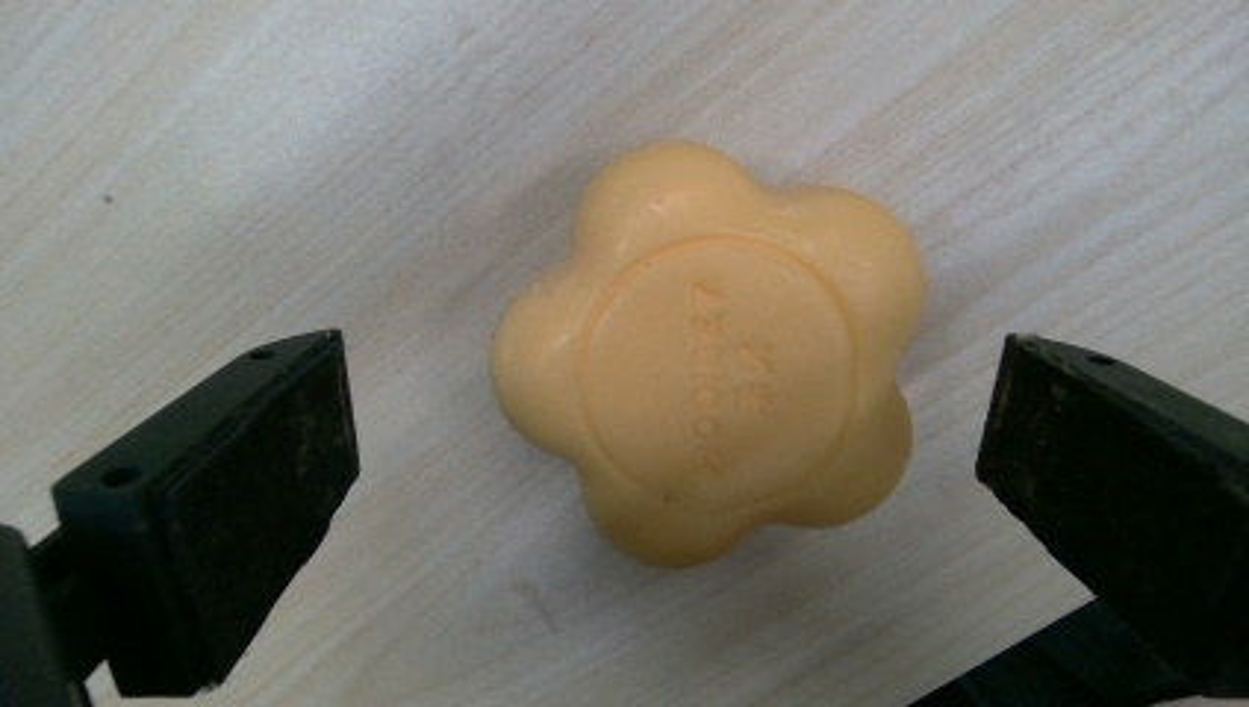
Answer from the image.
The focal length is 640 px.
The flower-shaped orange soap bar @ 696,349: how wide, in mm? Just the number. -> 60
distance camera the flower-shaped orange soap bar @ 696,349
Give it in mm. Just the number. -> 86
